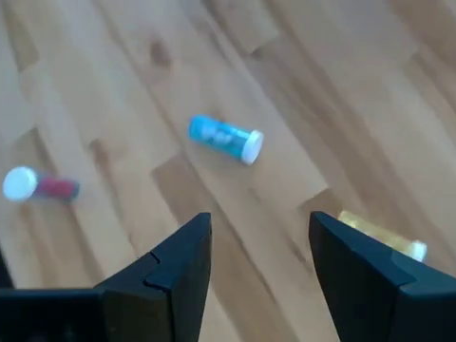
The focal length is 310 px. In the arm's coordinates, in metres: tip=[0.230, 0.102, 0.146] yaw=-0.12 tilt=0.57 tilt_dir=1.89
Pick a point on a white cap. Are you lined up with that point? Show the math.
White cap: pixel (22, 177)
Going straight down, the gripper lands at: (299, 221)
Gap right in the image ≈ -0.218 m
Gap up in the image ≈ 0.035 m
Image right, in the arm's axes = (cos(yaw), sin(yaw)) = (cos(-0.12), sin(-0.12)) = (0.993, -0.120)
Image up, in the arm's axes = (-sin(yaw), cos(yaw)) = (0.120, 0.993)
Move = gap right * image right + gap up * image up = -0.218 * (0.993, -0.120) + 0.035 * (0.120, 0.993) = (-0.212, 0.061) m
New position = tip + move = (0.230, 0.102) + (-0.212, 0.061) = (0.018, 0.163) m
Distance to move = sqrt((-0.212)^2 + 0.061^2) = 0.221 m
Lined up (within 0.02 m)? 0.221 >= 0.02, so no
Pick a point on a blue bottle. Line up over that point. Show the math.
Blue bottle: pixel (239, 142)
Going straight down, the gripper lands at: (299, 221)
Gap right in the image ≈ -0.044 m
Gap up in the image ≈ 0.065 m
Image right, in the arm's axes = (cos(yaw), sin(yaw)) = (cos(-0.12), sin(-0.12)) = (0.993, -0.120)
Image up, in the arm's axes = (-sin(yaw), cos(yaw)) = (0.120, 0.993)
Move = gap right * image right + gap up * image up = -0.044 * (0.993, -0.120) + 0.065 * (0.120, 0.993) = (-0.036, 0.070) m
New position = tip + move = (0.230, 0.102) + (-0.036, 0.070) = (0.194, 0.172) m
Distance to move = sqrt((-0.036)^2 + 0.070^2) = 0.079 m
Already lined up (within 0.02 m)? 0.079 >= 0.02, so no
